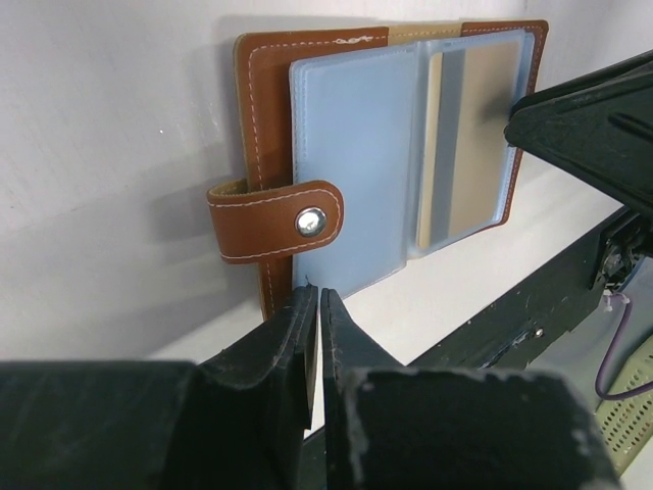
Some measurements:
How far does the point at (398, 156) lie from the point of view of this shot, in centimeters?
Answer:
roughly 15.3 cm
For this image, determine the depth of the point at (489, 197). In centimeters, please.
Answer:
roughly 20.6 cm
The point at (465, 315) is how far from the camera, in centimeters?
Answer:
roughly 27.1 cm
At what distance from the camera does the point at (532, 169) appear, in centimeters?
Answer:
roughly 23.8 cm
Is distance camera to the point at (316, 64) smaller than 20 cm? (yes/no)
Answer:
yes
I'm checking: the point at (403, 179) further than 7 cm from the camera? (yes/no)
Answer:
yes
